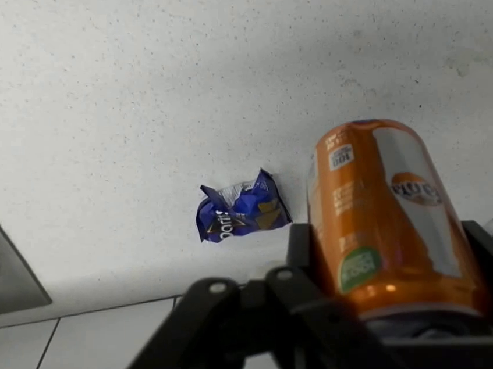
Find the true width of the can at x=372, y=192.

Around 5.0 cm, I'd say.

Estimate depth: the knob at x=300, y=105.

No knob in view, so I can't say.

